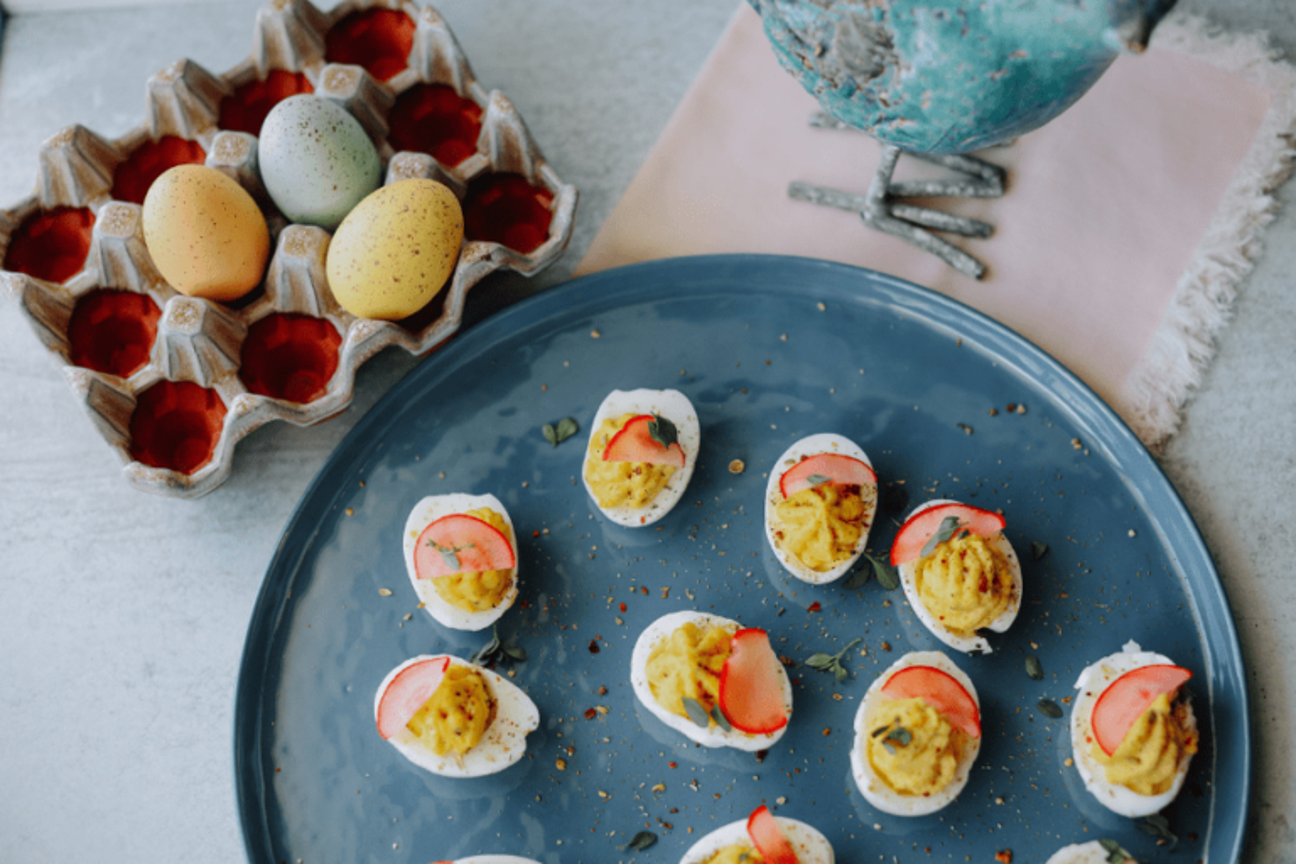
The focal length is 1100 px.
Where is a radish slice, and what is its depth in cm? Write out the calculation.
Position in the image: (932, 525)
Endpoints: (891, 544), (998, 513)
Size in pixels = sqrt((998 - 891)^2 + (544 - 513)^2) = 111 px
True size: about 3.8 cm
Depth = focal length * true size / size in pixels = 1100 * 3.8 / 111 = 37.7 cm
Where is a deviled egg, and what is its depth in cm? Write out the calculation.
Position in the image: (1133, 731)
Endpoints: (1133, 642), (1134, 817)
Size in pixels = sqrt((1134 - 1133)^2 + (817 - 642)^2) = 175 px
True size: about 5.6 cm
Depth = focal length * true size / size in pixels = 1100 * 5.6 / 175 = 35.2 cm
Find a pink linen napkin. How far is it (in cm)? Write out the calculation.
Position in the image: (1050, 221)
Endpoints: (640, 176), (1263, 221)
Size in pixels = sqrt((1263 - 640)^2 + (221 - 176)^2) = 625 px
True size: about 24.8 cm
Depth = focal length * true size / size in pixels = 1100 * 24.8 / 625 = 43.6 cm
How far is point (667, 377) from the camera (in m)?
0.42
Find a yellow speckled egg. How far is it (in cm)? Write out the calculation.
Position in the image: (395, 250)
Endpoints: (345, 307), (448, 189)
Size in pixels = sqrt((448 - 345)^2 + (307 - 189)^2) = 157 px
True size: about 5.4 cm
Depth = focal length * true size / size in pixels = 1100 * 5.4 / 157 = 37.8 cm
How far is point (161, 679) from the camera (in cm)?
40.9
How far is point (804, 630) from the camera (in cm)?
38.3
